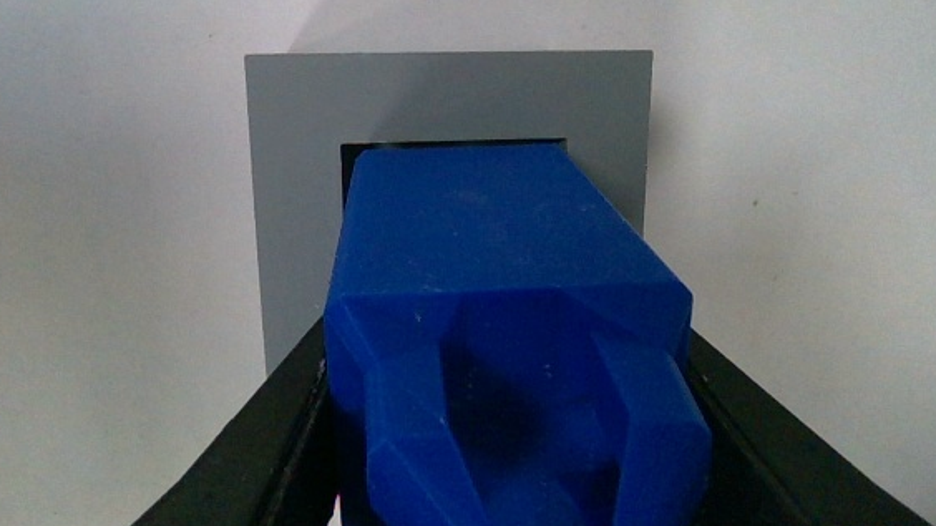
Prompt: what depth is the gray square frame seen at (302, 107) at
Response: 0.142 m.

